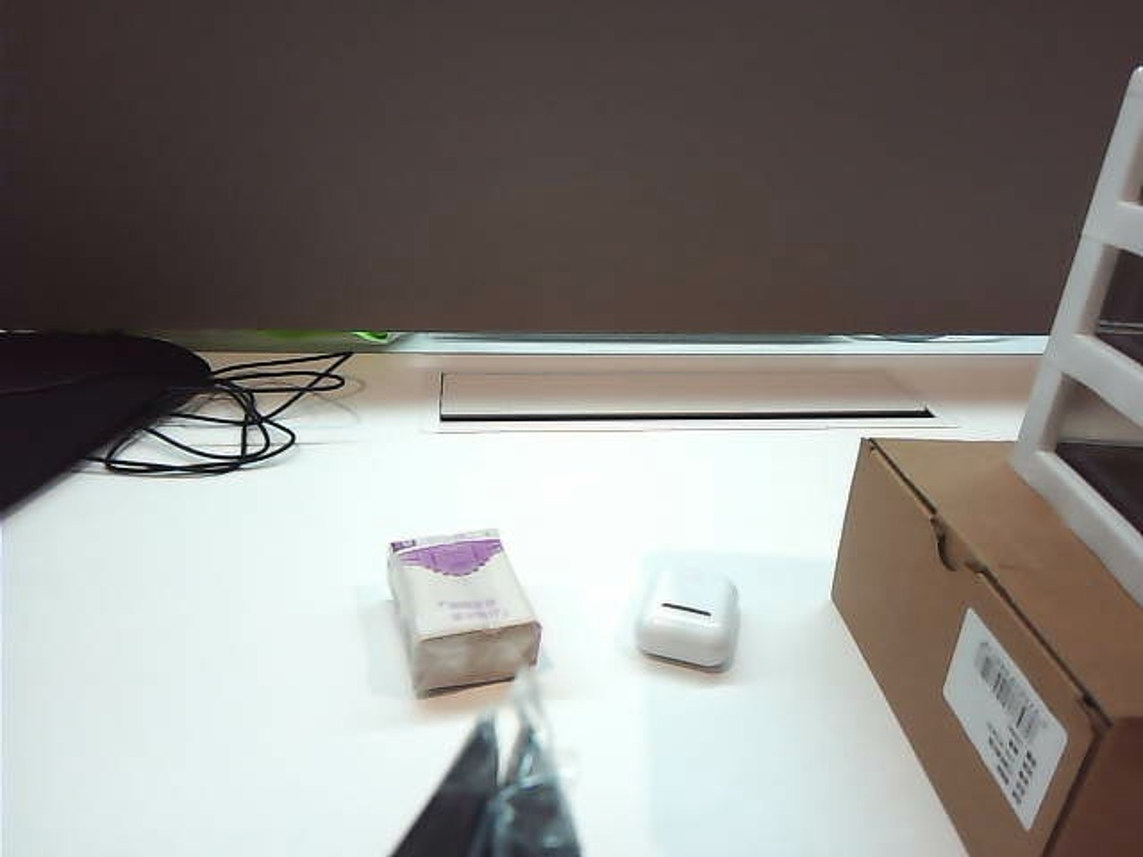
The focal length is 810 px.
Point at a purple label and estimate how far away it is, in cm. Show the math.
Position in the image: (452, 557)
Opposite edges: (410, 562), (493, 556)
Span in the image = √((493 - 410)² + (562 - 556)²) = 83 px
Physical span ≈ 3.8 cm
Depth = focal length · physical span / span in the image = 810 · 3.8 / 83 = 37.1 cm
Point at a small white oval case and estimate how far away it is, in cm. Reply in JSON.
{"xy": [688, 616], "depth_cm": 34.7}
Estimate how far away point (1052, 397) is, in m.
0.319
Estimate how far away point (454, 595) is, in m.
0.345
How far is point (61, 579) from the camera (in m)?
0.384
